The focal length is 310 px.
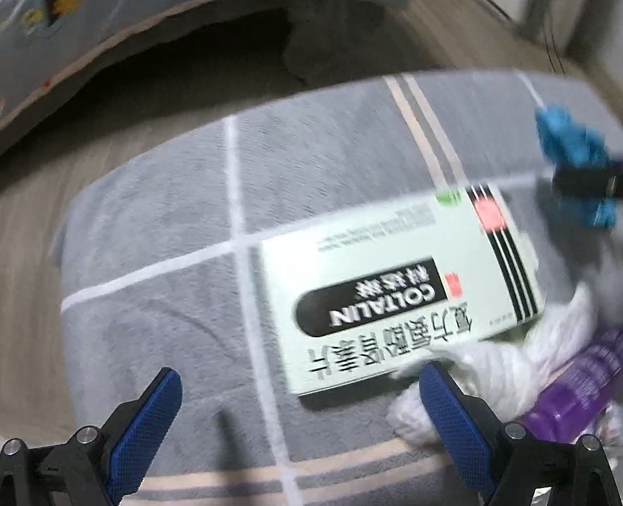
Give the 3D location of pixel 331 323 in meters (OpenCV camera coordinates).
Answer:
(0.008, 0.028, 0.122)

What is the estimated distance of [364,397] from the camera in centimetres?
12.7

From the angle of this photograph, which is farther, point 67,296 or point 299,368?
point 67,296

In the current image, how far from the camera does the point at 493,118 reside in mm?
177

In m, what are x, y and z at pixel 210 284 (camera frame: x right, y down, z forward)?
(-0.052, 0.015, 0.153)

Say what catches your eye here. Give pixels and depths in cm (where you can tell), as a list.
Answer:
- purple bottle (577,383)
- rug (162,233): 16.7 cm
- white-green Coltalin medicine box (392,283): 12.6 cm
- crumpled white tissue (517,359): 10.5 cm
- glove (573,153)

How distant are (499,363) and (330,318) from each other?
72 millimetres

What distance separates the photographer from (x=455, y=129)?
17.5 centimetres

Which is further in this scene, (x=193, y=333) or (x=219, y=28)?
(x=219, y=28)

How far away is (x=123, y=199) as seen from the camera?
17.9cm

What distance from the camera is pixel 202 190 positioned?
0.17 meters

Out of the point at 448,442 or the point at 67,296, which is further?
the point at 67,296

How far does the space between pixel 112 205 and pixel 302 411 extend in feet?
0.58

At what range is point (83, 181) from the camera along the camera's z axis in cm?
51.0

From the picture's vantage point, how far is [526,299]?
119 millimetres

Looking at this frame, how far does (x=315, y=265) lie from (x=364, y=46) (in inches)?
24.20

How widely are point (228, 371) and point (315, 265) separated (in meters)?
0.07

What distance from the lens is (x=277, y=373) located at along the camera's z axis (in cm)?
13.4
